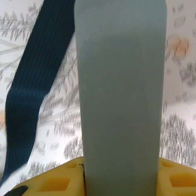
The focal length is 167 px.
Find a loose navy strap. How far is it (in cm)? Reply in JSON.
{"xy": [35, 85], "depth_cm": 11.6}
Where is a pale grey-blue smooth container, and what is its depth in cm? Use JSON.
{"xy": [120, 85], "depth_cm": 6.2}
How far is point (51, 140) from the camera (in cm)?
13.2
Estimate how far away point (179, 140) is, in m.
0.131
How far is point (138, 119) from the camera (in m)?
0.065
